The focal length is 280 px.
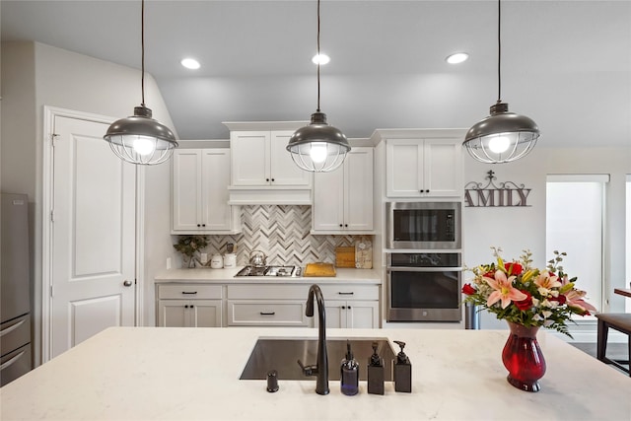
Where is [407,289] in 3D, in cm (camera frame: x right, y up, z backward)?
(85, -73, -262)

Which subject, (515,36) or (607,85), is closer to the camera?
(515,36)

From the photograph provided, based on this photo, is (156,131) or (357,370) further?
(156,131)

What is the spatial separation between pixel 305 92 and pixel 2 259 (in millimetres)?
2652

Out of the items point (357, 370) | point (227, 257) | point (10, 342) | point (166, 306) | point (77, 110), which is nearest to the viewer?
point (357, 370)

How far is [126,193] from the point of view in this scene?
2.49 meters

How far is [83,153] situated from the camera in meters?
2.29

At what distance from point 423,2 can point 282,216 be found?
234 centimetres

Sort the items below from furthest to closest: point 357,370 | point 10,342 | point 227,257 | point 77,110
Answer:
1. point 227,257
2. point 77,110
3. point 10,342
4. point 357,370

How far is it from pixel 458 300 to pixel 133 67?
359cm

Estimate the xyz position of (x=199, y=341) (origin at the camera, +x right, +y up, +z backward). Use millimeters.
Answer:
(-589, -666, -1440)

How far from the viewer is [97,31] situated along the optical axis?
6.78ft

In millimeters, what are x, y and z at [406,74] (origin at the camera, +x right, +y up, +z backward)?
(845, 1260, -2625)

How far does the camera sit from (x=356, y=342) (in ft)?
5.04

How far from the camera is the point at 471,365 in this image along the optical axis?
123cm

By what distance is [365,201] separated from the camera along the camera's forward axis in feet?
9.83

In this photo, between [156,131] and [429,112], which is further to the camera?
[429,112]

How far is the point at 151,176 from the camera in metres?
2.70

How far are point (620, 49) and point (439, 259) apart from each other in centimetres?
218

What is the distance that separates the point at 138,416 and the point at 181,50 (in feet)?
8.04

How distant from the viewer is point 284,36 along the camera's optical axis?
2133mm

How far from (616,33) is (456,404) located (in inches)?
111

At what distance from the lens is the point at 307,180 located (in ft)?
9.77
